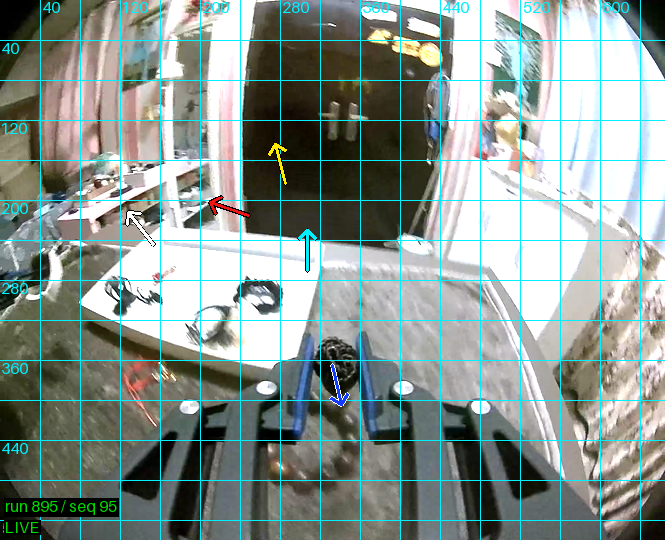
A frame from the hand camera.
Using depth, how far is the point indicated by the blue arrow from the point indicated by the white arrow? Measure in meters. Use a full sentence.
The point indicated by the blue arrow and the point indicated by the white arrow sit about 1.71 metres from each other.
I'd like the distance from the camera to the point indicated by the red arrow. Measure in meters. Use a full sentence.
The depth of the point indicated by the red arrow is 2.14 metres.
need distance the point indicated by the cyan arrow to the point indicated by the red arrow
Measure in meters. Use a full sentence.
Going straight from the point indicated by the cyan arrow to the point indicated by the red arrow covers 1.01 metres.
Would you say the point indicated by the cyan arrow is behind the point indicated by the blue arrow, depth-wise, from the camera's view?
yes
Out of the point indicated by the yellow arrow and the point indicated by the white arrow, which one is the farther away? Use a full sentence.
In this photo, of the point indicated by the yellow arrow and the point indicated by the white arrow, the more distant one is the point indicated by the yellow arrow.
